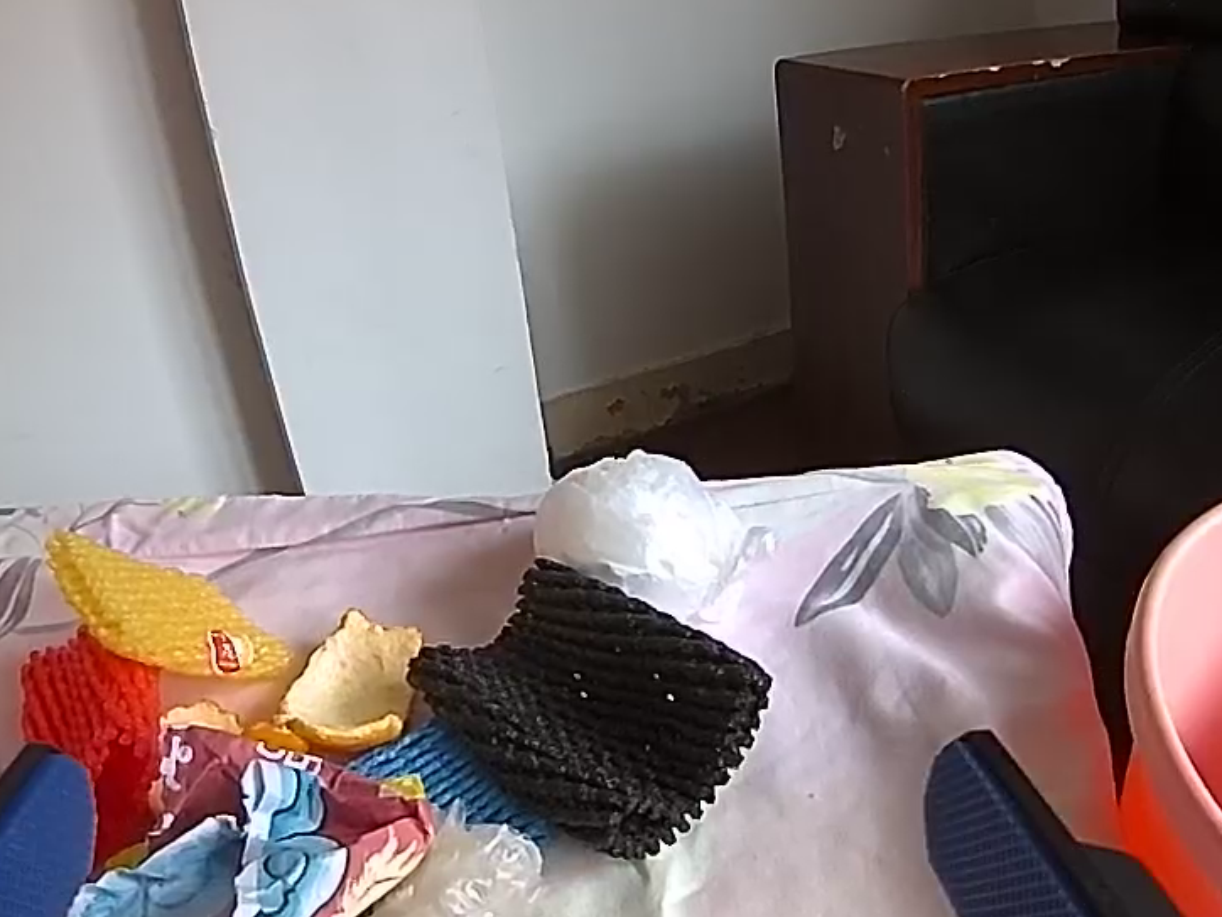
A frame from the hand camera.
Could a parallel gripper set to 2 cm close around the white plastic wad located at (642, 520)? Write 1 for yes and 0 for no.

0

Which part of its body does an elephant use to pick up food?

An elephant picks up food with its trunk.

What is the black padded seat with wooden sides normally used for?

Sitting on

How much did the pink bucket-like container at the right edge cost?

Can't tell from the photo

Longest side of the white plastic wad located at (642, 520) — how long, in cm? No need to be exact. Use a full sentence.

The span of the white plastic wad located at (642, 520) along its longest direction is 6 cm.

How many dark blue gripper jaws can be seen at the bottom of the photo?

There are two dark blue gripper jaws.

